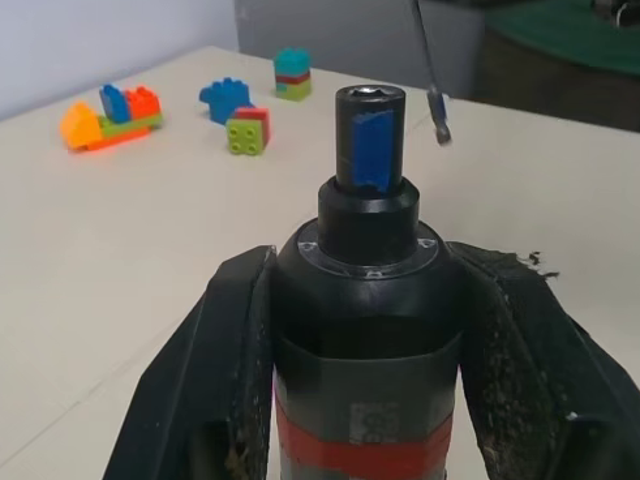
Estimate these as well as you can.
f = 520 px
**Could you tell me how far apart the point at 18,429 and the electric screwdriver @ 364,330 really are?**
Around 0.263 metres, point to point.

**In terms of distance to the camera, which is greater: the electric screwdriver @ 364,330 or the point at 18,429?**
The point at 18,429 is further.

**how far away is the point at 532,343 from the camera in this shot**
I'd estimate 0.066 metres.

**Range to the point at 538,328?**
The depth is 0.067 metres.

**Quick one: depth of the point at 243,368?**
Somewhere near 0.065 metres.

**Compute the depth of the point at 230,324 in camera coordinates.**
0.070 metres or so.

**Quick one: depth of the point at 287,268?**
Close to 0.085 metres.

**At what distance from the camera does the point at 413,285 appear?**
I'd estimate 0.078 metres.

